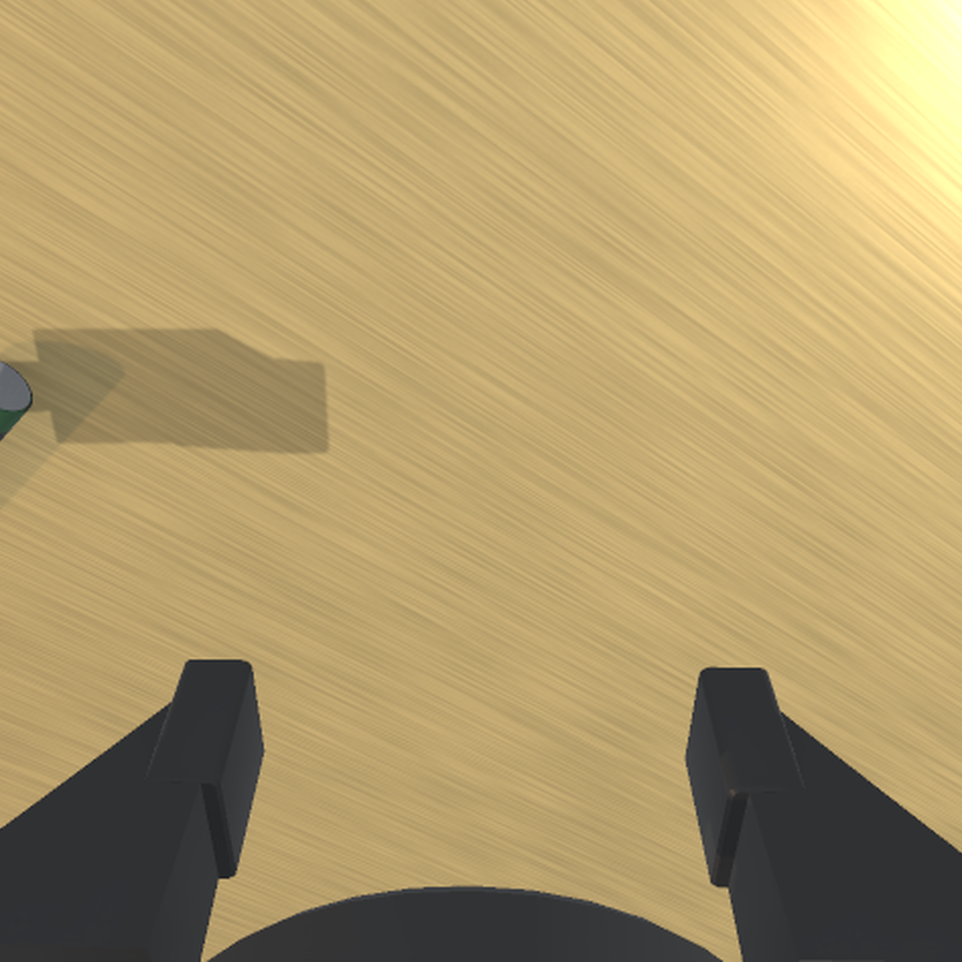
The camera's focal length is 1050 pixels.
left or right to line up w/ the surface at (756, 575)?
Right

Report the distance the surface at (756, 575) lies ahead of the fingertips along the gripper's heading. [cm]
8.0 centimetres

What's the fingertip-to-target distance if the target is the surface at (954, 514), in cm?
13.3 centimetres

